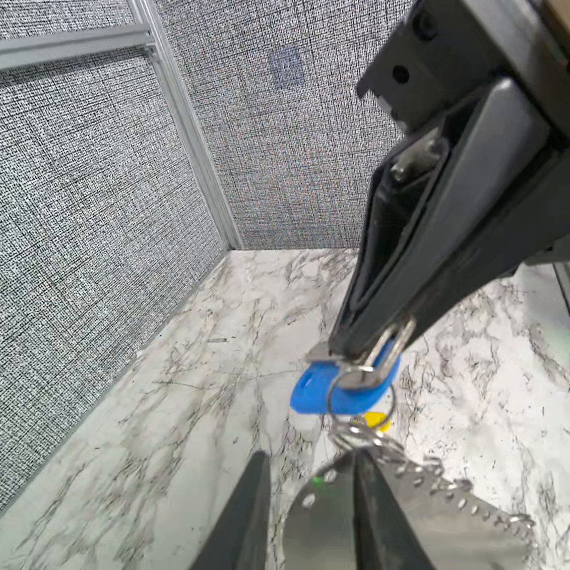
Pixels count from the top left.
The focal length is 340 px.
TCP to the blue key near column 320, row 392, side/vertical/depth components?
0.005 m to the right; 0.010 m up; 0.018 m forward.
